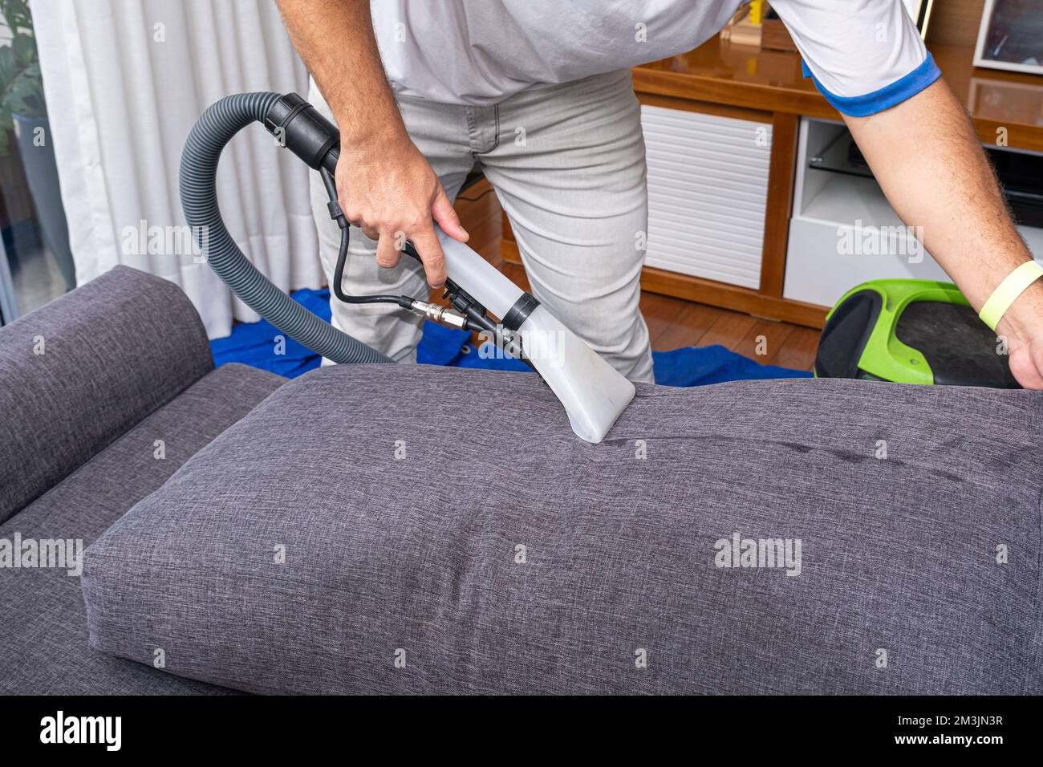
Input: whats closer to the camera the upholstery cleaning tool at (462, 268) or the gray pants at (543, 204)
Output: The upholstery cleaning tool
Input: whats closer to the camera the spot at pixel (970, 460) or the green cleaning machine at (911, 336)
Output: The spot at pixel (970, 460)
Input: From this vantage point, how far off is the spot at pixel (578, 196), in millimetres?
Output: 1942 mm
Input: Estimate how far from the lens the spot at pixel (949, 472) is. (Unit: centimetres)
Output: 141.6 cm
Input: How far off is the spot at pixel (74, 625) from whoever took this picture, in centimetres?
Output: 154.0 cm
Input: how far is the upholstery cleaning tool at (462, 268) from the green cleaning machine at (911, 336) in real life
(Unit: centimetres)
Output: 80.8 cm
